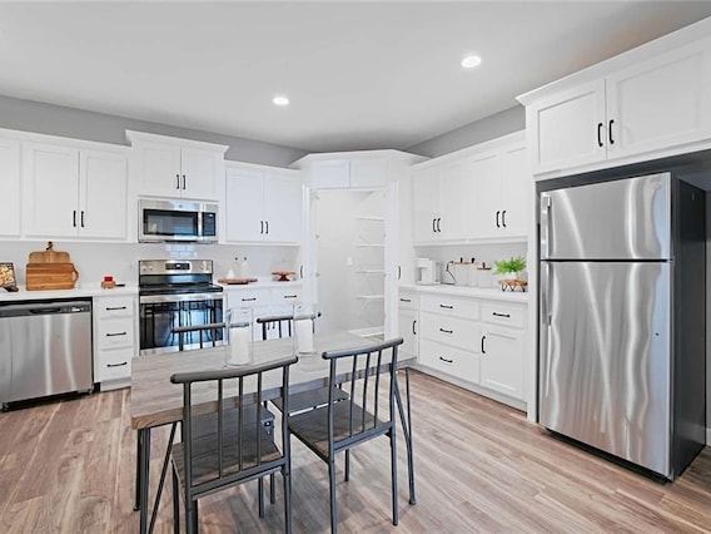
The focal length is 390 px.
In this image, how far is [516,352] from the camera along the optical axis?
3233 millimetres

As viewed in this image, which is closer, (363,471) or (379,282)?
(363,471)

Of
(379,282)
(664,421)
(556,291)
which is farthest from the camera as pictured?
(379,282)

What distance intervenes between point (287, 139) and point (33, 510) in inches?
164

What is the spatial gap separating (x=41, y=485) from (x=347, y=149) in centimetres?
455

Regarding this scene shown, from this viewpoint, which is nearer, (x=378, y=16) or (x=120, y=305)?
(x=378, y=16)

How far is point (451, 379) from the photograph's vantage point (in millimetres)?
3996

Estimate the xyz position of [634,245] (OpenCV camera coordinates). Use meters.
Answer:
(1.63, -0.13, 2.29)

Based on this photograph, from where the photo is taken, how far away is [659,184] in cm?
219

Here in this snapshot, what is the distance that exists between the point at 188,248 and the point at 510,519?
404cm

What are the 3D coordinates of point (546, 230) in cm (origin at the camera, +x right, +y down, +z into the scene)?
(134, -26, 275)

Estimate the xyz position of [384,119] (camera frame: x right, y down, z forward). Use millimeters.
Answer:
(320, -1590, 4262)

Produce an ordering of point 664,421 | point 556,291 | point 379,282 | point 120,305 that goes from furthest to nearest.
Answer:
point 379,282
point 120,305
point 556,291
point 664,421

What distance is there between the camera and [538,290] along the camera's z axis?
2.94 meters

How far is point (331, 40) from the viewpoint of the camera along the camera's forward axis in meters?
2.71

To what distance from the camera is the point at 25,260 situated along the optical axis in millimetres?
3835

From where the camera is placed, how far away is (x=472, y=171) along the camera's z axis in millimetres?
3967

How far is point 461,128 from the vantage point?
4469 mm

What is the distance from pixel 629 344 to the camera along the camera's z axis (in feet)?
7.61

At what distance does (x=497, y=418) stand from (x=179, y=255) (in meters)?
3.68

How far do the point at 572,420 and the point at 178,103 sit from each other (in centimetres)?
426

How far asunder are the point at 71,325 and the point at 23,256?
96 cm

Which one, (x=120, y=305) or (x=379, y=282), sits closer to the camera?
(x=120, y=305)
